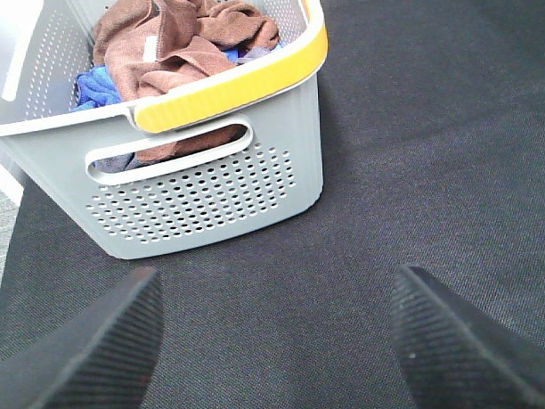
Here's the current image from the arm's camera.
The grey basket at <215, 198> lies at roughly 0.371 metres from the camera.
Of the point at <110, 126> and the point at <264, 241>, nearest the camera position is the point at <110, 126>.
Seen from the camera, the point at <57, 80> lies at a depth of 0.464 metres.
